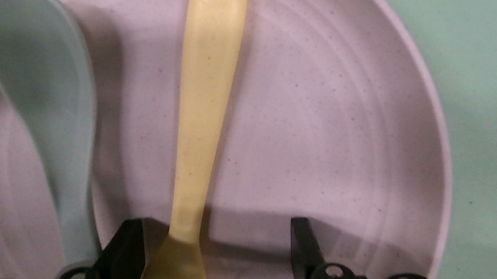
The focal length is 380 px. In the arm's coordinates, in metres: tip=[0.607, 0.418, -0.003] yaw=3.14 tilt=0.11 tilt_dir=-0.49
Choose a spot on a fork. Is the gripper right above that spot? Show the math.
Fork: at (205, 97)
Going straight down, the gripper lands at: (216, 235)
Gap right in the picture: about 0.000 m
Gap up in the picture: about 0.062 m
Picture right, in the arm's axes = (cos(yaw), sin(yaw)) = (cos(3.14), sin(3.14)) = (-1.000, 0.002)
Picture up, in the arm's axes = (-sin(yaw), cos(yaw)) = (-0.002, -1.000)
Move = gap right * picture right + gap up * picture up = 0.000 * (-1.000, 0.002) + 0.062 * (-0.002, -1.000) = (0.000, -0.062) m
Goal = tip + move = (0.607, 0.418) + (0.000, -0.062) = (0.607, 0.356) m
Distance to move = sqrt(0.000^2 + (-0.062)^2) = 0.062 m
Lined up (within 0.02 m)? 0.062 >= 0.02, so no
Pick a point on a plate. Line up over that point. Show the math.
Plate: at (337, 107)
Going straight down, the gripper lands at: (216, 235)
Gap right in the picture: about 0.049 m
Gap up in the picture: about 0.057 m
Picture right, in the arm's axes = (cos(yaw), sin(yaw)) = (cos(3.14), sin(3.14)) = (-1.000, 0.002)
Picture up, in the arm's axes = (-sin(yaw), cos(yaw)) = (-0.002, -1.000)
Move = gap right * picture right + gap up * picture up = 0.049 * (-1.000, 0.002) + 0.057 * (-0.002, -1.000) = (-0.049, -0.057) m
Goal = tip + move = (0.607, 0.418) + (-0.049, -0.057) = (0.558, 0.361) m
Distance to move = sqrt((-0.049)^2 + (-0.057)^2) = 0.075 m
Lined up to begin with (within 0.02 m)? 0.075 >= 0.02, so no
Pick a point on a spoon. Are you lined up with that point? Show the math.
Spoon: at (44, 77)
Going straight down, the gripper lands at: (216, 235)
Gap right in the picture: about -0.059 m
Gap up in the picture: about 0.070 m
Picture right, in the arm's axes = (cos(yaw), sin(yaw)) = (cos(3.14), sin(3.14)) = (-1.000, 0.002)
Picture up, in the arm's axes = (-sin(yaw), cos(yaw)) = (-0.002, -1.000)
Move = gap right * picture right + gap up * picture up = -0.059 * (-1.000, 0.002) + 0.070 * (-0.002, -1.000) = (0.059, -0.070) m
Goal = tip + move = (0.607, 0.418) + (0.059, -0.070) = (0.666, 0.348) m
Distance to move = sqrt(0.059^2 + (-0.070)^2) = 0.092 m
Lined up (within 0.02 m)? 0.092 >= 0.02, so no
